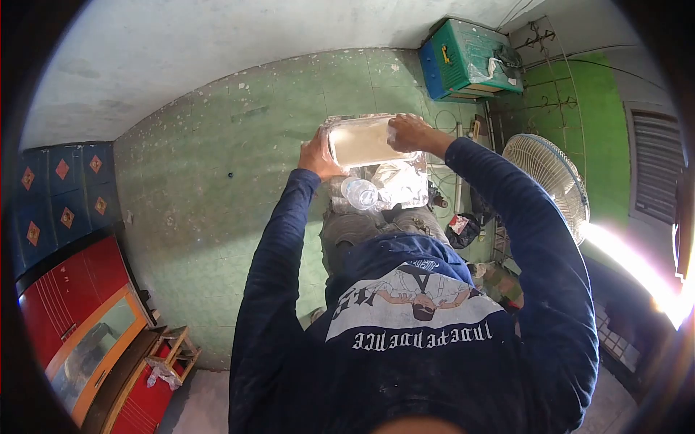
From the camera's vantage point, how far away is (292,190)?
0.421 metres

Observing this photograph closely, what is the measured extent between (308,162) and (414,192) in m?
0.343

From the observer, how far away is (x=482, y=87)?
910 millimetres

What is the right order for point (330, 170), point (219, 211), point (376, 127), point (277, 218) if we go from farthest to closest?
1. point (219, 211)
2. point (376, 127)
3. point (330, 170)
4. point (277, 218)

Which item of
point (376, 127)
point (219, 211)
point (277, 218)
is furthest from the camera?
point (219, 211)

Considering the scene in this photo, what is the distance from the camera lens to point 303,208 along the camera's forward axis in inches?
16.78

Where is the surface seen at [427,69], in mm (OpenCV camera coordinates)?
(469, -954, 1069)

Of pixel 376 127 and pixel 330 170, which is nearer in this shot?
pixel 330 170

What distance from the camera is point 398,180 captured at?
1.954 feet

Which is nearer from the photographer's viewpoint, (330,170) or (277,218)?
(277,218)

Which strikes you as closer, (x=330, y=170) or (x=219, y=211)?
(x=330, y=170)

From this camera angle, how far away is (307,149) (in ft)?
1.518

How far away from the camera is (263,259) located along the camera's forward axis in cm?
35.7

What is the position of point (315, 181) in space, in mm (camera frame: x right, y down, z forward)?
(-75, -87, 450)

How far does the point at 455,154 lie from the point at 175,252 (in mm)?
1751

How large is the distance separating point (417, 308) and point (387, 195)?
0.409 m

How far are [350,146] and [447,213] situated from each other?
3.457 ft

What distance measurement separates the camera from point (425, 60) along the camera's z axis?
3.466ft

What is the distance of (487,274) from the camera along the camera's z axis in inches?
61.12

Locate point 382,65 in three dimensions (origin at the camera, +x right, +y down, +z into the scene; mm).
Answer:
(195, -994, 1125)

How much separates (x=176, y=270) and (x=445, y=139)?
1.822m

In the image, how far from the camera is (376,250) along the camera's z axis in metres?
0.403

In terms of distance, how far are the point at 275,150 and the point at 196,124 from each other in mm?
646
